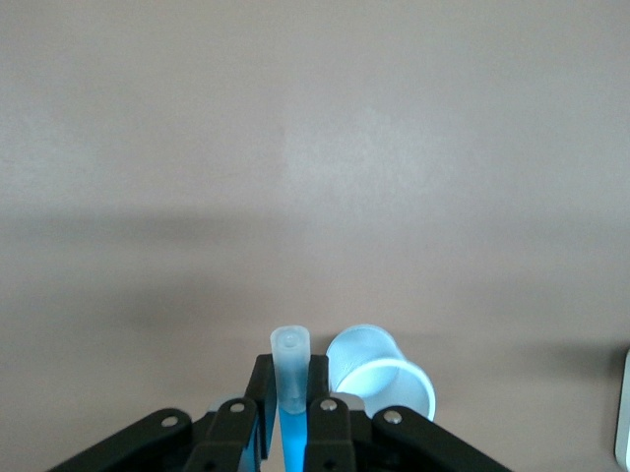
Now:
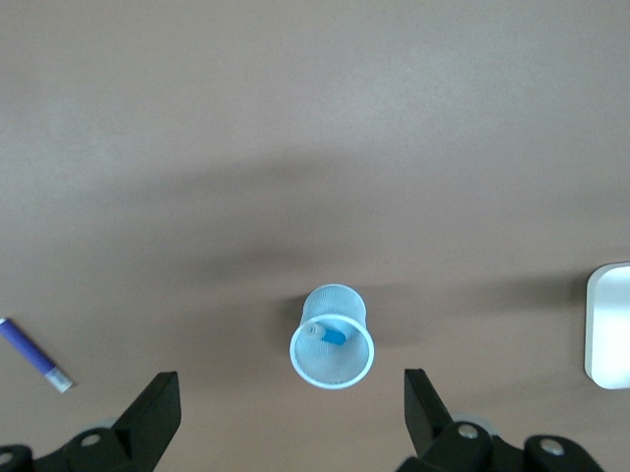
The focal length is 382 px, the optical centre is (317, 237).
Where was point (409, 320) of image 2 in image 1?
[442, 378]
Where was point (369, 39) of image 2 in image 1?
[454, 65]
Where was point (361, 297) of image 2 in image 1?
[398, 343]
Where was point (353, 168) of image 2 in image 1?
[414, 196]
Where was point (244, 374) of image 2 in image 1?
hidden
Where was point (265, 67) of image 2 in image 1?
[340, 67]
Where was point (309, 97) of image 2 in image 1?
[382, 110]
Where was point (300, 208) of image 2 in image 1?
[347, 231]
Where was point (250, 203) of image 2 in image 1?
[290, 215]
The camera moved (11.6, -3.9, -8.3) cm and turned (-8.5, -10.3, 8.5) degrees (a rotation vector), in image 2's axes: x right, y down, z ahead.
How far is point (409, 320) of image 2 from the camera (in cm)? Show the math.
Match in image 1: (442, 378)
Lens distortion: small
Without the rotation = (442, 378) rotated by (8.5, 10.3, -8.5) degrees = (533, 300)
Parallax in x = 533 - 409 = 124 px
Pixels from centre = 533 - 317 = 216 px
Depth = (focal length · move right - pixels from centre · move ahead) / parallax = (382 · 11.6 - 216 · (-8.3)) / 124 = (4431.2 - (-1792.8)) / 124 = 6224 / 124 = 50.2 cm
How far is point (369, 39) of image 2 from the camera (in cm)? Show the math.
Match in image 1: (454, 65)
Lens distortion: small
Without the rotation = (454, 65) rotated by (8.5, 10.3, -8.5) degrees = (517, -56)
Parallax in x = 517 - 369 = 148 px
Pixels from centre = 517 - 317 = 200 px
Depth = (focal length · move right - pixels from centre · move ahead) / parallax = (382 · 11.6 - 200 · (-8.3)) / 148 = (4431.2 - (-1660)) / 148 = 6091.2 / 148 = 41.2 cm
